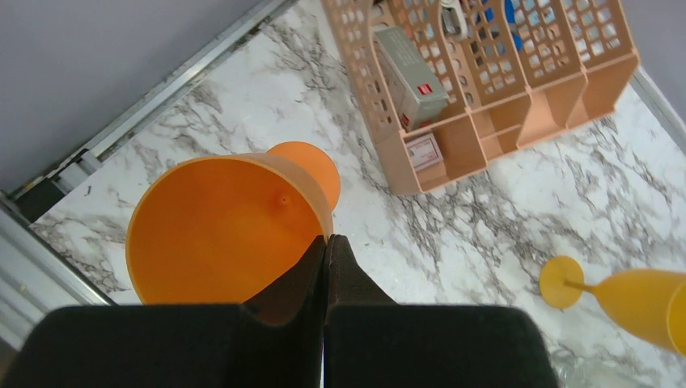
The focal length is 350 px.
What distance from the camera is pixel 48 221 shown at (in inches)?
14.42

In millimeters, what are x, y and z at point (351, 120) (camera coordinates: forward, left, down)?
(436, -7, -97)

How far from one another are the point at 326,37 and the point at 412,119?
158 mm

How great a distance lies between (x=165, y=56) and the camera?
386 millimetres

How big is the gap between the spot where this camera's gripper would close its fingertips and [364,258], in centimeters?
29.2

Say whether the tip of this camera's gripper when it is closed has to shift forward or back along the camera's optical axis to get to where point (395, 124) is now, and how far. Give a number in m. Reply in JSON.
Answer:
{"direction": "forward", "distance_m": 0.211}

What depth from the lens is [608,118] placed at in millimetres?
519

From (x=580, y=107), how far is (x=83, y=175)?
64.9 centimetres

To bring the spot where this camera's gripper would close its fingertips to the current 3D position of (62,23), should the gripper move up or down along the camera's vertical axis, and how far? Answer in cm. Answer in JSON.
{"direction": "up", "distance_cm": 14.8}

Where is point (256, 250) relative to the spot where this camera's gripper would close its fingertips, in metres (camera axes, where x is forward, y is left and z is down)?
(0.039, 0.041, 0.009)

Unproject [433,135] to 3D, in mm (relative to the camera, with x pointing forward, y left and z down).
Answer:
(438, -109, -79)

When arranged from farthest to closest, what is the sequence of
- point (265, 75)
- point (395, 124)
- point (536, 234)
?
1. point (536, 234)
2. point (265, 75)
3. point (395, 124)

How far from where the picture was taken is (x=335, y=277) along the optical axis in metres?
0.10

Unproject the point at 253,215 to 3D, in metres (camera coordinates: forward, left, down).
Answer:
(0.190, 0.050, 0.009)

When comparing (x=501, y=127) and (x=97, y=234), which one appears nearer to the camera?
(x=97, y=234)

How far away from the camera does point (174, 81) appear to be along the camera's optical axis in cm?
40.3

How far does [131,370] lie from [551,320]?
1.879 ft

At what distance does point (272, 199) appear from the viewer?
0.20 metres

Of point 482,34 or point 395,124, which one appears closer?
point 395,124

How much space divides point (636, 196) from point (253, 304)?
643mm

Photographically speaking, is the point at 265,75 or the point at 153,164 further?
the point at 265,75

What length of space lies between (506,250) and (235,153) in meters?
0.38

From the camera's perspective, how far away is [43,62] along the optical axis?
0.27 metres

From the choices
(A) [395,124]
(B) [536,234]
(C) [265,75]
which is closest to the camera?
(A) [395,124]

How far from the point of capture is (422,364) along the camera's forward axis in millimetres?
30

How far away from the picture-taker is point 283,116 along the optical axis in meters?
0.42

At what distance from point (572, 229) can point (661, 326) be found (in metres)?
0.19
